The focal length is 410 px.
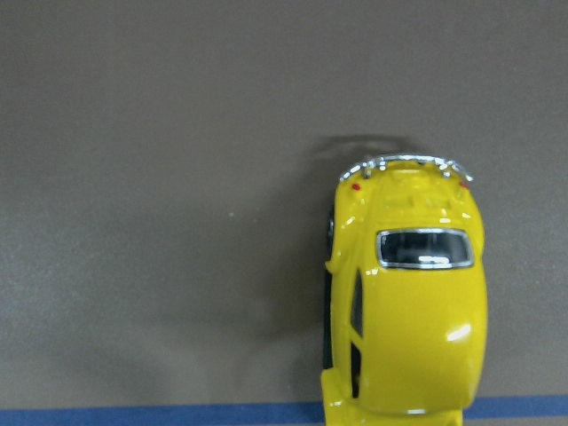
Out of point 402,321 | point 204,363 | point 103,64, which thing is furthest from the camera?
point 204,363

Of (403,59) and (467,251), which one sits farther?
(403,59)

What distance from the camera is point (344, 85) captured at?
14.1cm

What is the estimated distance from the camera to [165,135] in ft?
0.468

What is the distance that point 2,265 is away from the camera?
0.491 feet

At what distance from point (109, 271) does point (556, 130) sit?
17.0 centimetres

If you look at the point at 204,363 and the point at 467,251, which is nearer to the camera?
the point at 467,251

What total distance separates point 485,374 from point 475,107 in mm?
106

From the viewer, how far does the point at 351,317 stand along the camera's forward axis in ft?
0.405

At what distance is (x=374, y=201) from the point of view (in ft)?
0.406

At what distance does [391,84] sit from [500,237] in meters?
0.071

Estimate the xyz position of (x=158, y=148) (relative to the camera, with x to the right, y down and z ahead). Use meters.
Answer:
(-0.044, -0.022, 0.143)

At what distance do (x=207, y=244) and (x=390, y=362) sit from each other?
0.245 ft

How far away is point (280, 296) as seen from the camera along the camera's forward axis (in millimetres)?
156

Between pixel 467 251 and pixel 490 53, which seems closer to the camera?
pixel 467 251

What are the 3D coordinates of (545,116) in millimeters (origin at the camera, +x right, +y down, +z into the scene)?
(93, -34, 145)

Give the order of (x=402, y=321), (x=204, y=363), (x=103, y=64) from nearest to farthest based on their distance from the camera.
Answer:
(x=402, y=321) < (x=103, y=64) < (x=204, y=363)

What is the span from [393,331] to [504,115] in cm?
8.8

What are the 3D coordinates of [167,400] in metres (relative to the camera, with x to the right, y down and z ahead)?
(-0.047, 0.076, 0.164)

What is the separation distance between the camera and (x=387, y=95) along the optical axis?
142 millimetres

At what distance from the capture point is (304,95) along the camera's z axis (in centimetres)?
14.1

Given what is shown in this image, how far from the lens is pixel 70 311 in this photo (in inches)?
6.07

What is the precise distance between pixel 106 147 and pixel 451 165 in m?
0.117
